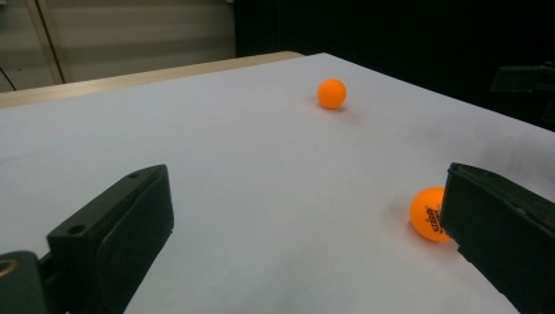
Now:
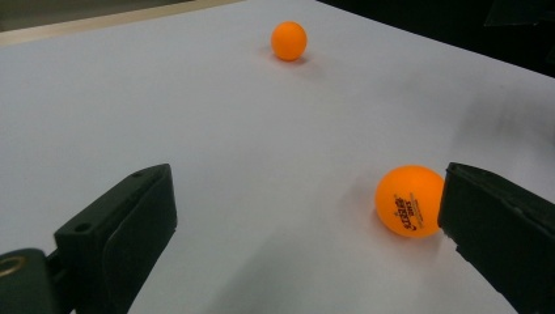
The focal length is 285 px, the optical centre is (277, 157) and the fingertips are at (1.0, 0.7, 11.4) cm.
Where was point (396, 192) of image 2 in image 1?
[427, 204]
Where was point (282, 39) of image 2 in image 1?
[326, 92]
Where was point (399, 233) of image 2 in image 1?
[429, 238]
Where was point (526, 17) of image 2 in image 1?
[523, 86]
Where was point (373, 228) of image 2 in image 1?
[408, 234]
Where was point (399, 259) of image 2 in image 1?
[430, 257]
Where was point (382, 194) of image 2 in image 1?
[416, 206]
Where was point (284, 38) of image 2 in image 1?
[328, 91]
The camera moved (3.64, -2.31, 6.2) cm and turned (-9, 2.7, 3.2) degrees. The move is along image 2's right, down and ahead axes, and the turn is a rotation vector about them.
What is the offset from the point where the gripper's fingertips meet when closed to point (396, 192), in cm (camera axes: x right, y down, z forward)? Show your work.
In image 1: (427, 204)
Lens distortion: small
With the camera's turn undone = (427, 204) rotated by (9, -2.7, -3.2) degrees = (410, 151)
Shift in y = 151 − 192 = -41 px
Pixels from centre = 151 − 157 = -6 px
Depth = (focal length × move down − pixels from centre × move ahead) / shift = (285 × (-2.31) − (-6) × 6.2) / (-41) = (-658.35 − (-37.2)) / (-41) = -621.15 / (-41) = 15.1 cm
Right of the camera = (x − centre x) × depth / focal length = (396 − 277) × 15.1 / 285 = 6.3 cm
Down from the camera = (y − centre y) × depth / focal length = (192 − 157) × 15.1 / 285 = 1.9 cm
From the fingertips = (right, down, depth) − fingertips = (6.3, 1.9, 15.1) − (1.0, 0.7, 11.4) = (5.3, 1.2, 3.7) cm
Would closing now pinch that exact spot? no
